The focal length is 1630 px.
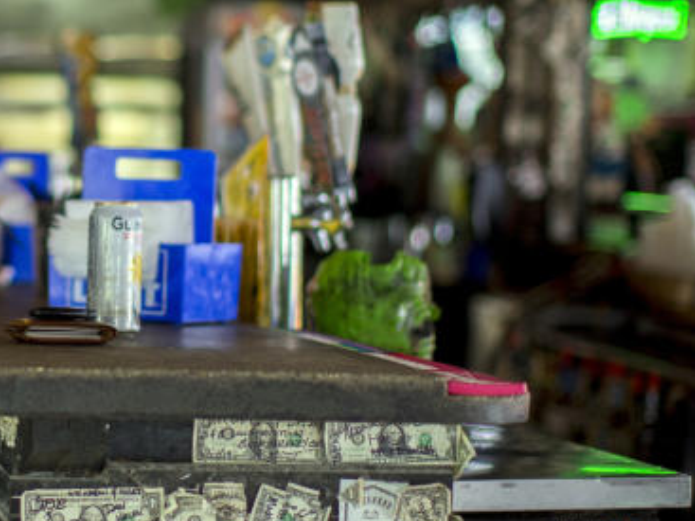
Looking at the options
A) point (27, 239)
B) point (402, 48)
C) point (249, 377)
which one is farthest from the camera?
point (402, 48)

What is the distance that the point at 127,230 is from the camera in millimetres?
2553

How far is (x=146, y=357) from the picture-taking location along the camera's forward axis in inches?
86.5

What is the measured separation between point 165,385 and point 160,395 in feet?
0.05

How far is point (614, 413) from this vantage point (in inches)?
237

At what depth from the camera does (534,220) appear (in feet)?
24.6

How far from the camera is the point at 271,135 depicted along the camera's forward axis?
3.08m

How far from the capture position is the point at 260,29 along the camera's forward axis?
3269 mm

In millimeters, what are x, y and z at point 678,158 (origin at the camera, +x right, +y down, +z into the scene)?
(1491, -469, 7651)

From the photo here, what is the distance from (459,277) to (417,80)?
1441mm

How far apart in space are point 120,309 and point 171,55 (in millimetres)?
8335

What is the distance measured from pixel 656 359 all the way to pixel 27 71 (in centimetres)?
582

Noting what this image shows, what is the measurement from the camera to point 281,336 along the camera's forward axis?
2670 mm

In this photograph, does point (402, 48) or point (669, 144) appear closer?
point (669, 144)

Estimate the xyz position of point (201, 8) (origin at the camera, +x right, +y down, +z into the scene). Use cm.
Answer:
(-96, -166, 1067)

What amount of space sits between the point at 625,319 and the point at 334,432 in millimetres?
4242

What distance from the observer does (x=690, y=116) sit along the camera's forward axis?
312 inches

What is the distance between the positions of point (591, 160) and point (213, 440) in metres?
5.51

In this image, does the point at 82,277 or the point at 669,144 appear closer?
the point at 82,277

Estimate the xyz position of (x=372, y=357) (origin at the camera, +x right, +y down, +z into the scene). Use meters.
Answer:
(0.03, 0.14, 2.38)

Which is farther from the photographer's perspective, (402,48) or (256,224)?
(402,48)

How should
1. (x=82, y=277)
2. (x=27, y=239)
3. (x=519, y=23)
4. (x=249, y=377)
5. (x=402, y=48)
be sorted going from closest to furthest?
1. (x=249, y=377)
2. (x=82, y=277)
3. (x=27, y=239)
4. (x=519, y=23)
5. (x=402, y=48)

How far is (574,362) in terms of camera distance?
640 cm
